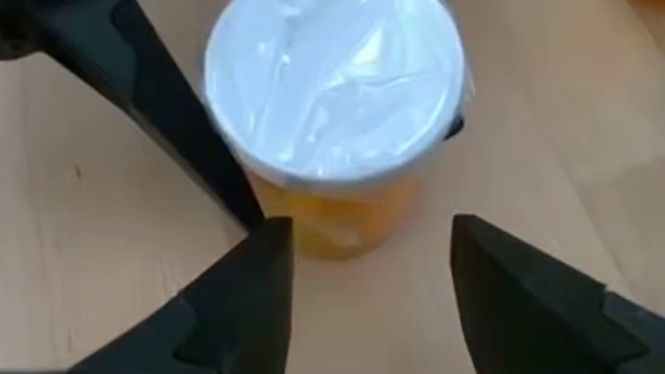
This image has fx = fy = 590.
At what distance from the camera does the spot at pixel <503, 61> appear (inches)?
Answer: 7.5 inches
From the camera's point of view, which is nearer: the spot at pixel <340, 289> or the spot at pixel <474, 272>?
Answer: the spot at pixel <474, 272>
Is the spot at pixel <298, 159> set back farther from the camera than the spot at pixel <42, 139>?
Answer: no
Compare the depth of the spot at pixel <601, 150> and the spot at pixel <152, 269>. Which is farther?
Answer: the spot at pixel <601, 150>
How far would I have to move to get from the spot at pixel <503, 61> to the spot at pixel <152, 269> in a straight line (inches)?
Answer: 5.0 inches
